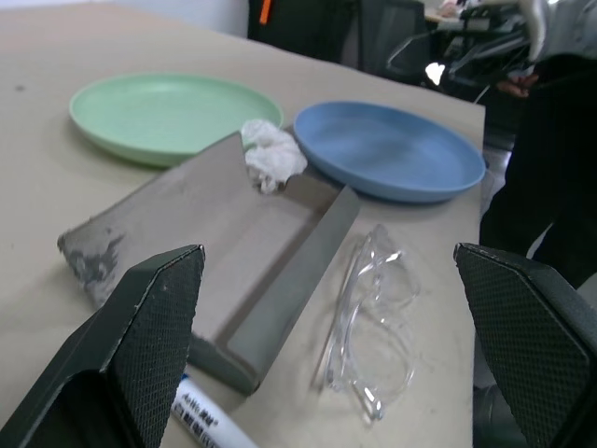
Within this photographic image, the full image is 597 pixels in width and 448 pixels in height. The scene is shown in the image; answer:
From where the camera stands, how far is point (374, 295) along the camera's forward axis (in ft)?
0.76

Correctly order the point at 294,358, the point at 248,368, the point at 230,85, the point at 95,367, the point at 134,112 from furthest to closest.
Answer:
the point at 230,85
the point at 134,112
the point at 294,358
the point at 248,368
the point at 95,367

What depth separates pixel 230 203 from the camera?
0.916 ft

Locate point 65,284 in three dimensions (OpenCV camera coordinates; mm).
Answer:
(-126, 33, 203)

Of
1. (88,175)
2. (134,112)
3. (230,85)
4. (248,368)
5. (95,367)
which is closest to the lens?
(95,367)

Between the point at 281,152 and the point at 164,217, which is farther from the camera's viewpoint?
the point at 281,152

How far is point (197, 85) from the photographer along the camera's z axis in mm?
428

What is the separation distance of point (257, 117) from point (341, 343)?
0.28 m

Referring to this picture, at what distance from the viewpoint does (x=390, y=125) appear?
17.49 inches

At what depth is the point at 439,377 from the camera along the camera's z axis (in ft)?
0.63

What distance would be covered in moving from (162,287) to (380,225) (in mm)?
233

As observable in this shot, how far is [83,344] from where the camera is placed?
0.195ft

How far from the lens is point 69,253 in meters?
0.17

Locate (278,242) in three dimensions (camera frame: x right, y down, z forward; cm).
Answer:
(-1.1, 1.2, 25.4)

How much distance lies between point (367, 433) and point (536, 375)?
0.387ft

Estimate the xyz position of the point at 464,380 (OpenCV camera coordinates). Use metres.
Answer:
(0.091, 0.083, 0.194)

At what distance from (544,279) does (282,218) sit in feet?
0.70

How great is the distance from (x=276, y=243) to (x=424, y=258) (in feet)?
0.36

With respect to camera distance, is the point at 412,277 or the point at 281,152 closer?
the point at 412,277

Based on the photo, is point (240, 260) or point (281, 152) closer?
point (240, 260)

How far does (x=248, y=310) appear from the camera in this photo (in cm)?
20.3

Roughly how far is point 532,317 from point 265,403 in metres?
0.13

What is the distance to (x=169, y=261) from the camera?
0.267 ft
